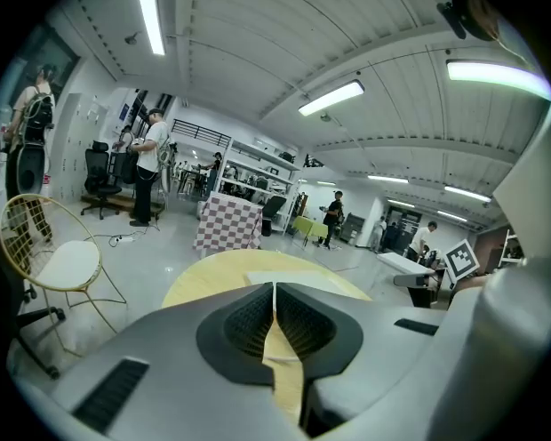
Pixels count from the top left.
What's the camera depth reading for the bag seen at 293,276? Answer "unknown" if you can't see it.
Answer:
0.38 metres.
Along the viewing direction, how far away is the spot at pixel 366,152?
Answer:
3.02 metres.
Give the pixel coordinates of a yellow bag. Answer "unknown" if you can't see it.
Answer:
unknown
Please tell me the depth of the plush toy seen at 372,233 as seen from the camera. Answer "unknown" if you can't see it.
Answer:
unknown
